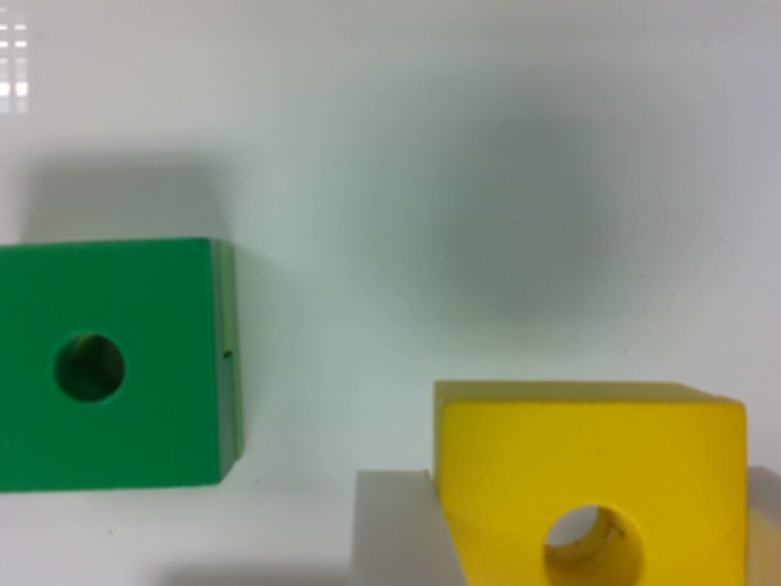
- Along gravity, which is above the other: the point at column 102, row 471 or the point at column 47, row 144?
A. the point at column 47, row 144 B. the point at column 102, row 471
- B.
